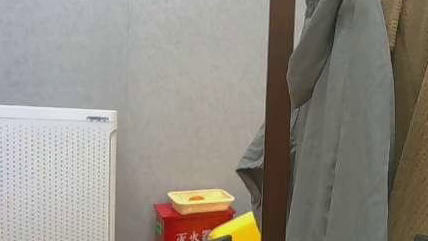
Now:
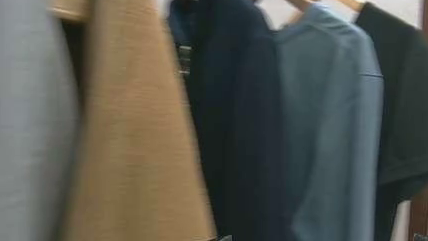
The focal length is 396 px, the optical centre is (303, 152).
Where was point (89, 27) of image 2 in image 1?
[395, 54]
